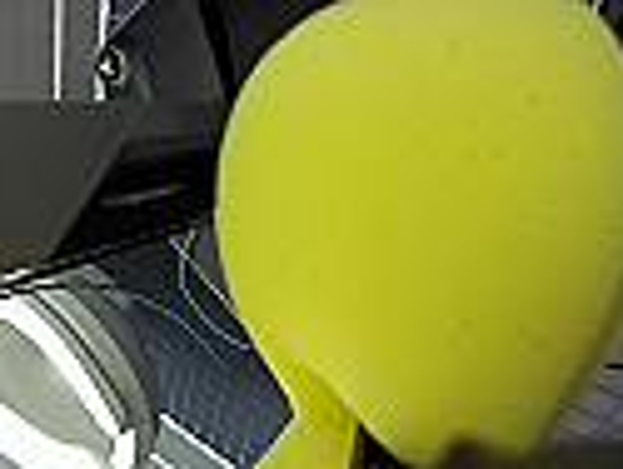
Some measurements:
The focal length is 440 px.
**Question:** Of pixel <32, 391> and pixel <7, 52>, which lies nearer to the camera?
**Answer:** pixel <32, 391>

**Question:** If I'm looking through this camera, how far away is pixel <77, 207>? Use centimetres.
**Answer:** 21.8 centimeters

**Question:** Is the separation between pixel <87, 142> and the camera under 11 centimeters?
**Answer:** no

